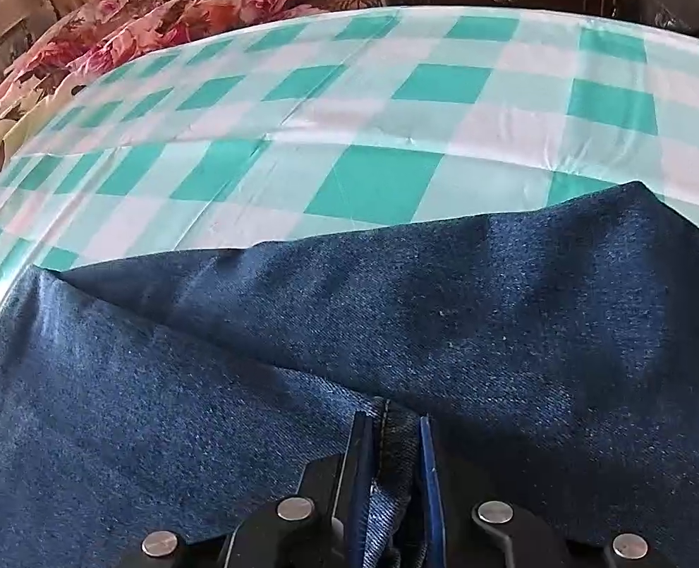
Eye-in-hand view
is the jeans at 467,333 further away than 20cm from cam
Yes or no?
No

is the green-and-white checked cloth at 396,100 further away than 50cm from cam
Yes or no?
No

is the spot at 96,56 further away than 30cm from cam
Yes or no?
Yes

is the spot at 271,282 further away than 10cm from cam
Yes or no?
Yes

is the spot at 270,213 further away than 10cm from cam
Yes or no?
Yes

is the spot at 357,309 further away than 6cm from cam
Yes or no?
Yes

